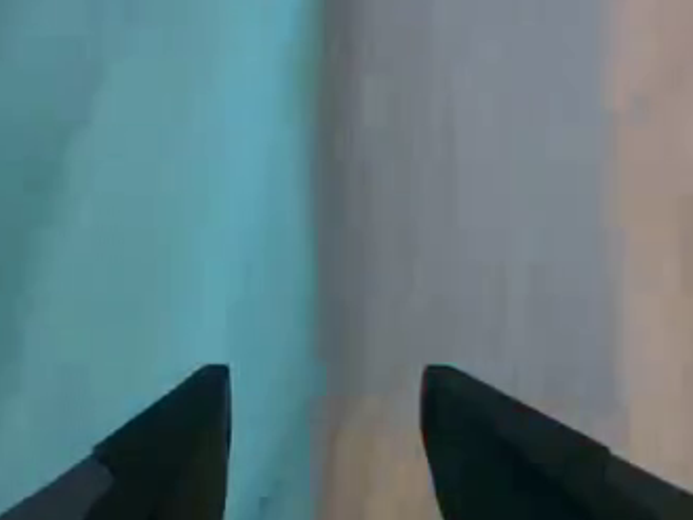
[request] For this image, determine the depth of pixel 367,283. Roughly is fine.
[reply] 0.19 metres
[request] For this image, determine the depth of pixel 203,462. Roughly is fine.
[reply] 0.08 metres
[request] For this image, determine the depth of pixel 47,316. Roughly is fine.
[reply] 0.15 metres
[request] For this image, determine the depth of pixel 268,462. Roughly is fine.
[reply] 0.16 metres
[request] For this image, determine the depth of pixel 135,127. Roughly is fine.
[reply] 0.18 metres
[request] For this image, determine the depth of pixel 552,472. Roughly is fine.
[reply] 0.07 metres
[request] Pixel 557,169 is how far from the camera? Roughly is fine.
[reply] 0.24 metres
